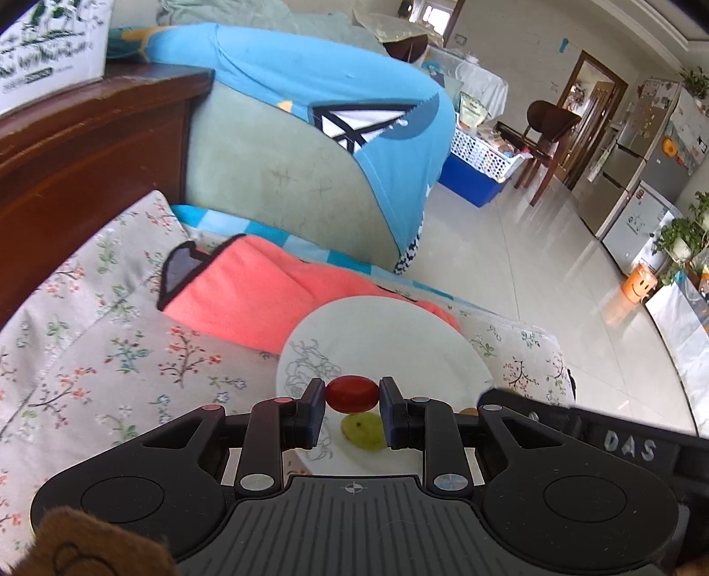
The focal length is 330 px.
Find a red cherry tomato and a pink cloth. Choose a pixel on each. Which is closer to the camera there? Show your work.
Red cherry tomato: pixel (348, 395), depth ≈ 13.8 cm
Pink cloth: pixel (255, 293), depth ≈ 27.6 cm
Depths: 13.8 < 27.6
Answer: red cherry tomato
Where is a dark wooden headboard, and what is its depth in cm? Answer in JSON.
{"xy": [102, 142], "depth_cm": 20.6}
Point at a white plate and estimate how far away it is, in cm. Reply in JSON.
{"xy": [372, 336], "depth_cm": 29.9}
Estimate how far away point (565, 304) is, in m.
1.254
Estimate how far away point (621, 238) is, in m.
2.020
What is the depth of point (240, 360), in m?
0.254
